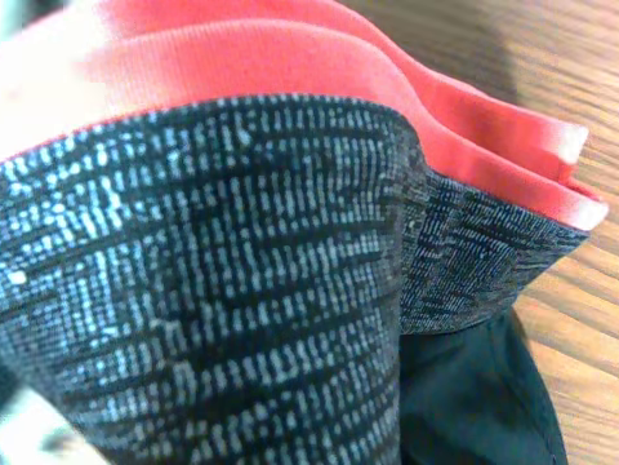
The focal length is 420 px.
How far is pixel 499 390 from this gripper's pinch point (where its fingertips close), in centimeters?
10.9

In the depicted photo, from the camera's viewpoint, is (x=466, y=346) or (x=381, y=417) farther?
(x=466, y=346)

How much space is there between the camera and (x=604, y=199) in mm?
179

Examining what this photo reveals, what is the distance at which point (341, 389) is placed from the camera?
6.0 centimetres

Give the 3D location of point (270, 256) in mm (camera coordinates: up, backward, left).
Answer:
(-3, -58, 5)

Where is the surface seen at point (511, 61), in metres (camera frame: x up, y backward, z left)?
(0.074, -0.179, -0.087)

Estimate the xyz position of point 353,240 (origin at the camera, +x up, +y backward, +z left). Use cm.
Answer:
(-0.1, -6.4, -0.7)

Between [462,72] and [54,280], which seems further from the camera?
[462,72]

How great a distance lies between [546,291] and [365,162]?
151 millimetres

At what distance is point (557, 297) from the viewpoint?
178 mm

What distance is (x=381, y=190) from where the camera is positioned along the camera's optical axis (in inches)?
2.67

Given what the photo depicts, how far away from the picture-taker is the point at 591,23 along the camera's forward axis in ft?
0.59

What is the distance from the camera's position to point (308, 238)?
60 mm

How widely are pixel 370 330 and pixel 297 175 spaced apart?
0.03 m

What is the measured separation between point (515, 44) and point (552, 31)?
17 mm

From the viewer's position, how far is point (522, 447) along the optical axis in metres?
0.16

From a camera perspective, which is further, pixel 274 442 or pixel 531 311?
pixel 531 311

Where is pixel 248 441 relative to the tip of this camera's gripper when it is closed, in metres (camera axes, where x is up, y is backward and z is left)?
(0.006, 0.039, 0.008)

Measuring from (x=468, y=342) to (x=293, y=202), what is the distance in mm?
137

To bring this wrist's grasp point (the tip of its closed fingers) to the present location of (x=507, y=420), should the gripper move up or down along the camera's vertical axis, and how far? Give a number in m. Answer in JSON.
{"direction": "down", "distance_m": 0.040}

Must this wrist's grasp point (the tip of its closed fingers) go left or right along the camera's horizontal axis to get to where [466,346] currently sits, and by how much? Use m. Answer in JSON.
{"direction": "right", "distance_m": 0.063}

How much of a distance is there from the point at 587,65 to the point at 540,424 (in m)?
0.15

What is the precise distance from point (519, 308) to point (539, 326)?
0.01 meters

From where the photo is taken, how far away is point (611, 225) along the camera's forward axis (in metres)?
0.18

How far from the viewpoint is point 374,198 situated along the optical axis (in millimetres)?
67
